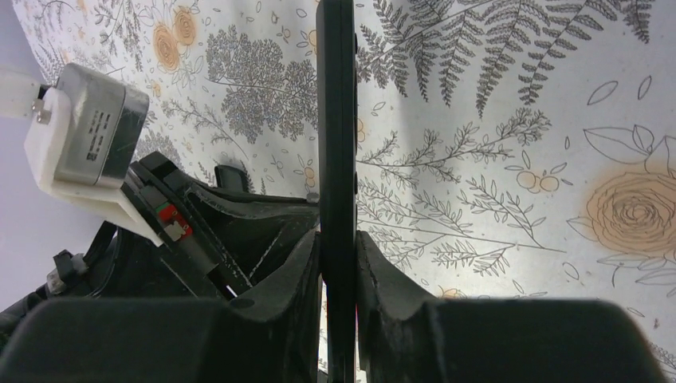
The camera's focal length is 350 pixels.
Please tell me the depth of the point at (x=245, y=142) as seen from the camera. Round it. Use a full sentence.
The estimated depth of the point at (x=245, y=142) from the camera is 30 cm.
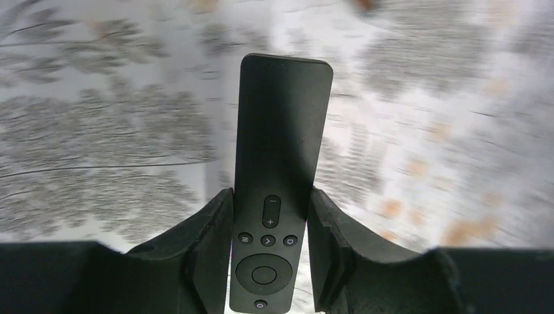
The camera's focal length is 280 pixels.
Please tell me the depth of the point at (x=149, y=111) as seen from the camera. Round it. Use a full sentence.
The estimated depth of the point at (x=149, y=111) from the camera is 16 cm.
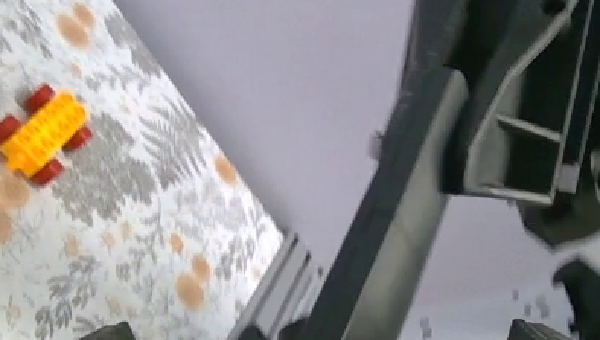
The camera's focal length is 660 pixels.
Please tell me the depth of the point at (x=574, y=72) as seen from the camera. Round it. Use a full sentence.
The estimated depth of the point at (x=574, y=72) from the camera is 23 cm.
